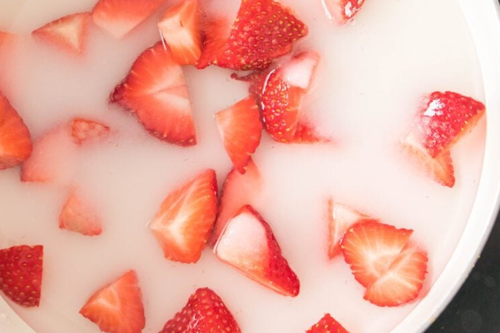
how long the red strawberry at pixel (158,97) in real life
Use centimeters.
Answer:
3.2
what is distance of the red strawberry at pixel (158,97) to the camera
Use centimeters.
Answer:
33.3
